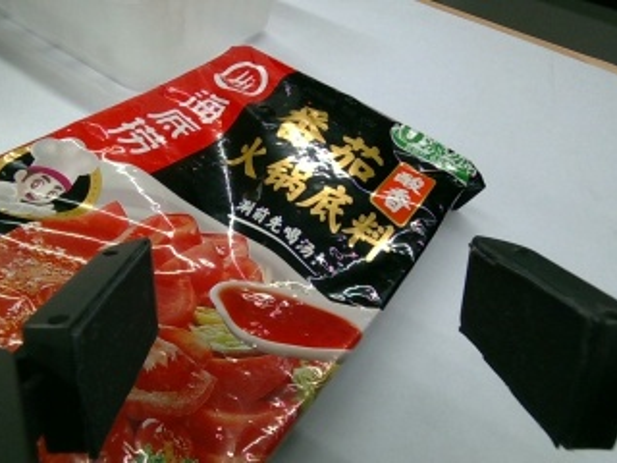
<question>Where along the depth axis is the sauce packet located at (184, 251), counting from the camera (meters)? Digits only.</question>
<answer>0.141</answer>
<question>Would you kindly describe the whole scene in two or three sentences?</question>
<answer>A shiny red and black food packet with Chinese lettering and pictures of cut tomatoes lies on a pale tabletop. Part of a whitish, translucent object is visible behind it at the top left. Two black gripper fingers reach into view from the left and right sides.</answer>
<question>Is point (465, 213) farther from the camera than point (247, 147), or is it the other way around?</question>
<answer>point (465, 213)</answer>
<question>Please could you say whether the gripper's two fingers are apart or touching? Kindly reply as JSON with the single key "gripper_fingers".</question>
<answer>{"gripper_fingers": "apart"}</answer>
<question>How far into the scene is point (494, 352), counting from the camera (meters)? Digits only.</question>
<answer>0.087</answer>
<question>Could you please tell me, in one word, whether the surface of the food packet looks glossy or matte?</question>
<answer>Glossy</answer>
